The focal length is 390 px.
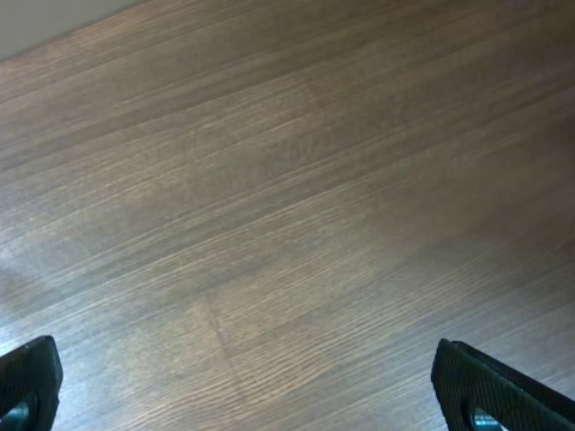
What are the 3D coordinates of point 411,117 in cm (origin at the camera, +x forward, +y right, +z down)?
(37.8, 11.6, -9.3)

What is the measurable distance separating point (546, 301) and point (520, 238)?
2.29 inches

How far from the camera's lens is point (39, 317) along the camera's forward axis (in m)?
0.311

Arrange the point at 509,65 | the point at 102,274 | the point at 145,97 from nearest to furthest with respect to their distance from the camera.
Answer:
the point at 102,274
the point at 145,97
the point at 509,65

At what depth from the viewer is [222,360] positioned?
32.0 centimetres

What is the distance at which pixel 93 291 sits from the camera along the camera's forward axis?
31.9cm

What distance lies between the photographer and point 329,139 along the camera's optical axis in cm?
36.6

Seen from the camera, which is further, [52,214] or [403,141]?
[403,141]

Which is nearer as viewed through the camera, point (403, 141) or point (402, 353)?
point (402, 353)

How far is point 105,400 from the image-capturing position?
30.5 cm

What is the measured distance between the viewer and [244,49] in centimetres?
37.5

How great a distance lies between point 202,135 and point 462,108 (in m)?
0.249

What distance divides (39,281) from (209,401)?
177mm

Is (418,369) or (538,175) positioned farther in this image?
(538,175)

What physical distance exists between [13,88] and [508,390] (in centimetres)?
43.1

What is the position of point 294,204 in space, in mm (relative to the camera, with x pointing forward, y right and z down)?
(351, 6, -10)

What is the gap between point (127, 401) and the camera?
30.6 centimetres

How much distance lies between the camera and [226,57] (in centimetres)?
37.2

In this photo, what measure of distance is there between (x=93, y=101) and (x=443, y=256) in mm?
350

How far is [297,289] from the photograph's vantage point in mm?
337

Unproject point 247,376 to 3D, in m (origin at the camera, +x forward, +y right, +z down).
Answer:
(0.320, -0.033, 0.133)

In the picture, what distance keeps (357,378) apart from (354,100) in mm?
250

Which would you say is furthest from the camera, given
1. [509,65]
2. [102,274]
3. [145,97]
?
[509,65]
